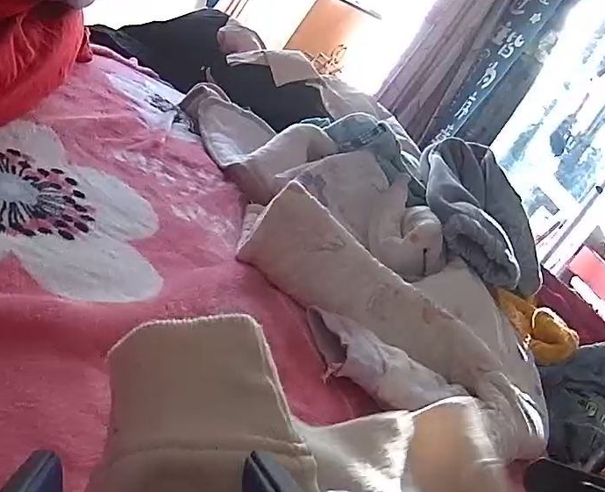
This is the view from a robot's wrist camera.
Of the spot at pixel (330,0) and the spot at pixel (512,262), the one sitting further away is the spot at pixel (330,0).
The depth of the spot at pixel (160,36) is one thousand fifty-two millimetres.
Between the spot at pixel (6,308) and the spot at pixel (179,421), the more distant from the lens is the spot at pixel (6,308).
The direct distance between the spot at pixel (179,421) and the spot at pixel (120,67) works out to seven hundred thirty-three millimetres.
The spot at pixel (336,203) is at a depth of six hundred thirty-one millimetres.
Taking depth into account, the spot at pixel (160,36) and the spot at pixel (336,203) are five hundred eighty-eight millimetres apart.
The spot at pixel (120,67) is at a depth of eight hundred fourteen millimetres.
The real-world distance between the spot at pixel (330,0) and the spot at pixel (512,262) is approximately three thousand one hundred fourteen millimetres.
